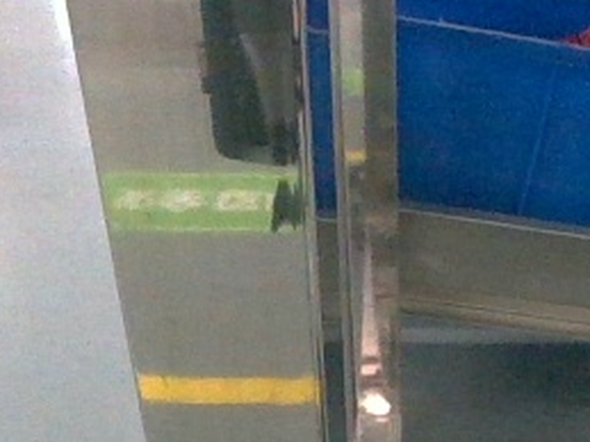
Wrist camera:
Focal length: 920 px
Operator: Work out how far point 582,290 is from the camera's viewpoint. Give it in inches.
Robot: 32.5 in
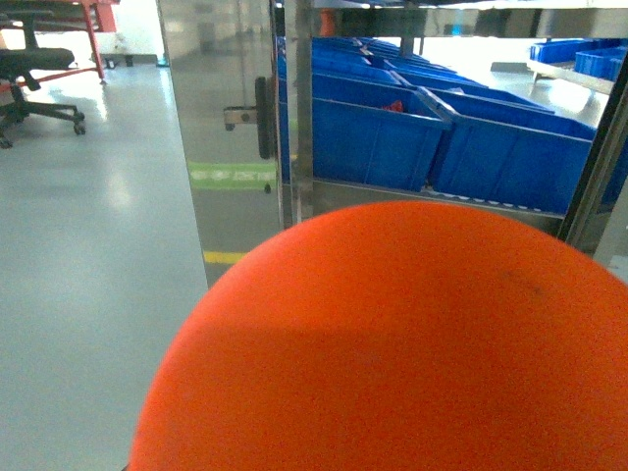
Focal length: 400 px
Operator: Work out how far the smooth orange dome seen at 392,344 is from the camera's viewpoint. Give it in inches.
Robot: 2.6 in
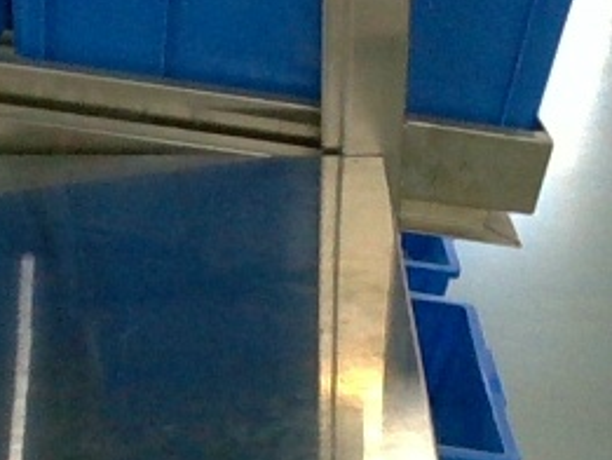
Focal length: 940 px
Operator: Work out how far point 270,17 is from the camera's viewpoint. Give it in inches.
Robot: 31.0 in
